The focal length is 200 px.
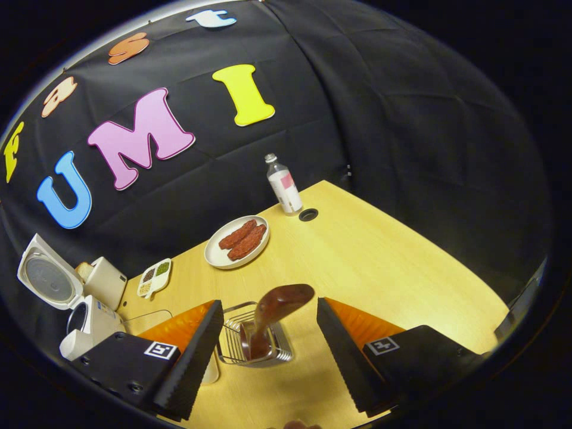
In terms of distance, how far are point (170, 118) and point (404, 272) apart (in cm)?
79.7

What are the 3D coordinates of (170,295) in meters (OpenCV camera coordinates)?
(-0.308, 0.251, 0.407)

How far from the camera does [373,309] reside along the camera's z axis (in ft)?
0.75

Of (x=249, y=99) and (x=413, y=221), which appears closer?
(x=249, y=99)

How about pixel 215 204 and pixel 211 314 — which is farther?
pixel 215 204

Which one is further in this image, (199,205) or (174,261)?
(199,205)

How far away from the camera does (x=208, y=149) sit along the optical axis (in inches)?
23.54

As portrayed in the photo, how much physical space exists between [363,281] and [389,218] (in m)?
0.18

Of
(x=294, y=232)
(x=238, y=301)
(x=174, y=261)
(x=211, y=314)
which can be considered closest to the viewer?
(x=211, y=314)

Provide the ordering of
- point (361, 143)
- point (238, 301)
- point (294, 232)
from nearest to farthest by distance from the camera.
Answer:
1. point (238, 301)
2. point (294, 232)
3. point (361, 143)

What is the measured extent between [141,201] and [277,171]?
52.1 cm

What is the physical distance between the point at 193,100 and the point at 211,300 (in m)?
0.70

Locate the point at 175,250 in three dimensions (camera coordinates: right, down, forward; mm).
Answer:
(-452, 168, 683)

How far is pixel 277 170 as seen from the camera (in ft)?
1.55

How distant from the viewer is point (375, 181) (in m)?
0.79

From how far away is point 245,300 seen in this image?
1.095ft

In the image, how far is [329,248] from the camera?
0.38 meters

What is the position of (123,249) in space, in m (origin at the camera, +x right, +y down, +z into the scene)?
(-0.683, 0.169, 0.583)

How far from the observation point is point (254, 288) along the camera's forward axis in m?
0.36

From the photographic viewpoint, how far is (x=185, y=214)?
2.132 feet

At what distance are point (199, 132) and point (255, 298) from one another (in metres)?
0.61

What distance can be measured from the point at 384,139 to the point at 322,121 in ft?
0.90

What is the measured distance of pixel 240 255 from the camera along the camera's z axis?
441 millimetres
